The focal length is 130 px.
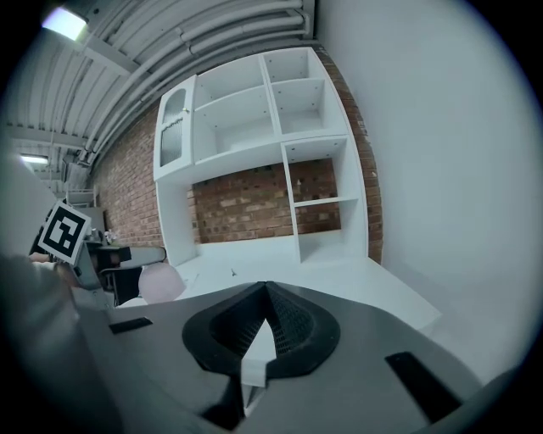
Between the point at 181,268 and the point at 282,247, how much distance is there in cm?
58.2

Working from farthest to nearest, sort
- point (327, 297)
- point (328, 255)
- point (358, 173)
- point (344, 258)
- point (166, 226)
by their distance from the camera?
point (166, 226), point (328, 255), point (344, 258), point (358, 173), point (327, 297)

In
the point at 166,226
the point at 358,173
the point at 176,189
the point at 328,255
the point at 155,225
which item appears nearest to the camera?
the point at 358,173

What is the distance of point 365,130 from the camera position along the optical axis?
2.132 feet

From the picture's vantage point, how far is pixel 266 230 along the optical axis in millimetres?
807

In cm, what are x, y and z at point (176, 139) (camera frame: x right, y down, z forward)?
(-48.7, -40.6, 51.3)

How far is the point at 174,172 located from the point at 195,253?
54.7cm

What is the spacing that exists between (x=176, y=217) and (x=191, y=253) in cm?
25.6

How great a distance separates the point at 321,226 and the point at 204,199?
0.82 metres

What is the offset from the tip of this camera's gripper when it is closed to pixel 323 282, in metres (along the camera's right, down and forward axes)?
(0.170, 0.149, 0.251)

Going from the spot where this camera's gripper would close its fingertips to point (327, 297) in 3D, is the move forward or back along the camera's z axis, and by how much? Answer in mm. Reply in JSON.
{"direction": "back", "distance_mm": 34}

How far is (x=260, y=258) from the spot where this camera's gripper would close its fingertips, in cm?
55.7

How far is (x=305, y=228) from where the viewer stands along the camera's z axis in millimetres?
770

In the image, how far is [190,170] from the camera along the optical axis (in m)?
0.57

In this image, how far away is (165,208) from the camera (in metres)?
0.61

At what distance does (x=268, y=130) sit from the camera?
67.5 centimetres

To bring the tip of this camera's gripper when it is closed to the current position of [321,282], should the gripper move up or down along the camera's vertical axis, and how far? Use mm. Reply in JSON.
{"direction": "down", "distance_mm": 149}

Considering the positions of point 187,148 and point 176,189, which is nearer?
point 187,148

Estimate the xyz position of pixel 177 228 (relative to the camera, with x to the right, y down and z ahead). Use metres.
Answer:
(-0.572, 0.066, 0.684)

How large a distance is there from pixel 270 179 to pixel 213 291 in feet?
2.15

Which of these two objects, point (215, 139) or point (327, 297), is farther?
point (215, 139)

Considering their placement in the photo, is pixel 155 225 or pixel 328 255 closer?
pixel 328 255

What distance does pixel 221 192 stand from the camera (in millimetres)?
832

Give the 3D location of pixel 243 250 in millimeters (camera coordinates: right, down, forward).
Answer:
(-168, 203, 769)

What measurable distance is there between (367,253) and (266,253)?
1.632 ft

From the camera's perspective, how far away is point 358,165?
42.0 cm

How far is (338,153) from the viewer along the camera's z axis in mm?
537
